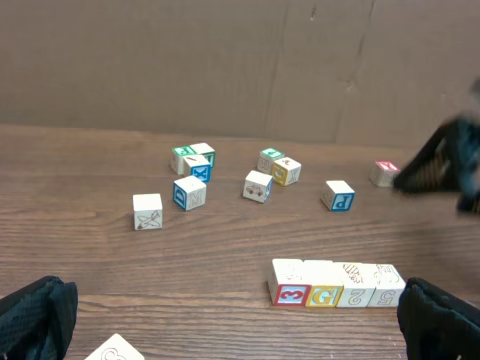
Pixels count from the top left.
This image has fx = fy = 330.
Along the direction of approach, how far does the blue-faced cube located at (198, 168) lie ahead of the tips?
348 mm
Operator question: is the small pale cube located at (258, 183) on the right of the gripper? (Y/N)
Y
Along the approach vector, what's the offset from the TCP to the small pale cube located at (258, 183)?
317 mm
For alignment with the blue-faced cube located at (198, 168), what lateral step should the arm take?
Left: 37 mm
